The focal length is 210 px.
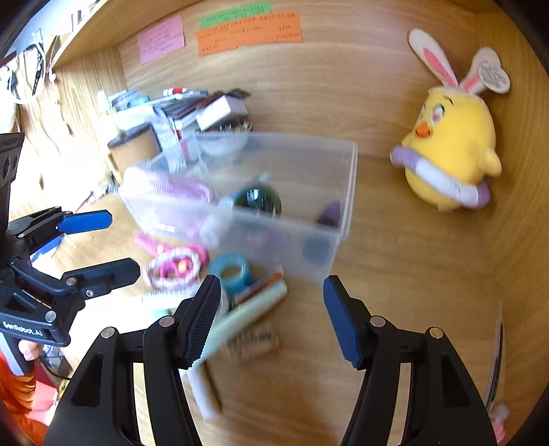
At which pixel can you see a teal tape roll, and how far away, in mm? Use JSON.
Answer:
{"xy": [231, 270], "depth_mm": 205}

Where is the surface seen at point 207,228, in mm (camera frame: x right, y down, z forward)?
(-60, 1, 195)

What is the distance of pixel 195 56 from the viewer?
308 millimetres

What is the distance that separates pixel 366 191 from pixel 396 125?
154 mm

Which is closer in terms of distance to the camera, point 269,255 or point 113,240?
point 269,255

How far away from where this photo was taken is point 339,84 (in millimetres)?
286

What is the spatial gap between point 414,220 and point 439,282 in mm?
96

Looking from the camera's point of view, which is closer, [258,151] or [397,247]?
[397,247]

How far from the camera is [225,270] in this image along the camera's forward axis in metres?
0.205

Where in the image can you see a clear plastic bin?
(347,191)

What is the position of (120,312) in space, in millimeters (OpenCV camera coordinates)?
(-165, 94, 178)

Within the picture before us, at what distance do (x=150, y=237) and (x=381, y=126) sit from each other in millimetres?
412

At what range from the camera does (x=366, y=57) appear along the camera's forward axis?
9.09 inches

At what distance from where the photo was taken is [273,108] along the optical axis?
0.356 metres

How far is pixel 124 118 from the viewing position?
11.78 inches

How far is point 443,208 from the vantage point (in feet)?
0.737

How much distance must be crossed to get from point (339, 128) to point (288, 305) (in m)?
0.319

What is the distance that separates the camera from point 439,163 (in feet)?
0.593

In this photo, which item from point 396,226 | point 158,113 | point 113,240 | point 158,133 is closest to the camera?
point 396,226

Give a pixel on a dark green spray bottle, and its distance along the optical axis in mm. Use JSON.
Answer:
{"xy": [257, 201], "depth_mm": 189}
